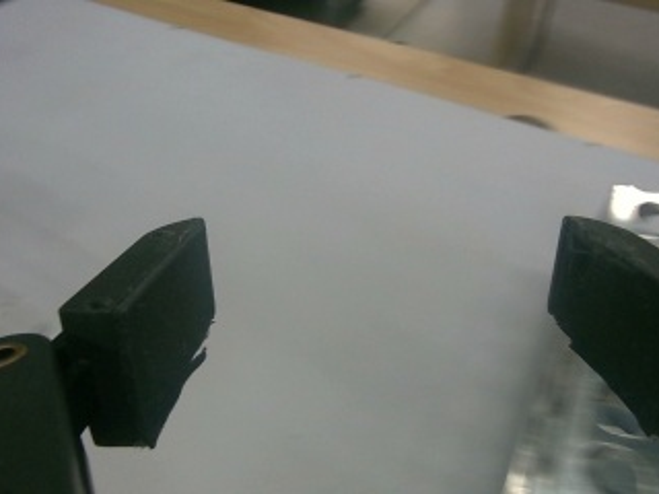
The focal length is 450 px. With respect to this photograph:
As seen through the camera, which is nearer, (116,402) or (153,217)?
(116,402)

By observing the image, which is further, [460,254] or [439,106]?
[439,106]

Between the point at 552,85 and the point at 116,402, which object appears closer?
the point at 116,402

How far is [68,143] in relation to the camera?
0.350 metres

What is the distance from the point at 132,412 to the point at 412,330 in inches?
7.41

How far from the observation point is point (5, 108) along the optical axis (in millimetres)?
381

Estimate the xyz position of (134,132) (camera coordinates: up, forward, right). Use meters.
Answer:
(0.089, 0.355, -0.151)

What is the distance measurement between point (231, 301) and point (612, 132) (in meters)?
0.337

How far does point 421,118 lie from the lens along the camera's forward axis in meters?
0.353

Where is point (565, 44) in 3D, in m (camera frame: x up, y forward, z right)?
(0.801, 1.714, 0.931)

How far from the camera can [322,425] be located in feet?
0.701

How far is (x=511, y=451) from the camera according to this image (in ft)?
0.658

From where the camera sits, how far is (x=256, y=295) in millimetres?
260

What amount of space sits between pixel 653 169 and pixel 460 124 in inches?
5.55

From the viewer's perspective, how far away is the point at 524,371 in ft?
0.731

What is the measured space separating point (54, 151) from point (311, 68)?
0.217 meters

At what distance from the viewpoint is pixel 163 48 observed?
0.431 meters
